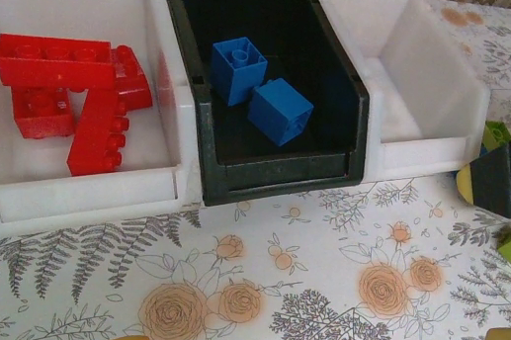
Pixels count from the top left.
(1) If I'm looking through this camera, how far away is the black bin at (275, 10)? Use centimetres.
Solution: The black bin at (275, 10) sits about 32.5cm away.
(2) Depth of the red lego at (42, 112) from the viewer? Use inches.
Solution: Estimated at 9.9in.
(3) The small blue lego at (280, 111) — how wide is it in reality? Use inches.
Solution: That'd be about 2.0in.
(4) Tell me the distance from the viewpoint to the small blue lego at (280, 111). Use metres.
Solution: Estimated at 0.297m.
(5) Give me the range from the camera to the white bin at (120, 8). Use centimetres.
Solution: It's about 28.1cm away.
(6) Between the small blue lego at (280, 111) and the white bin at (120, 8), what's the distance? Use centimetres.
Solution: Close to 13.8cm.
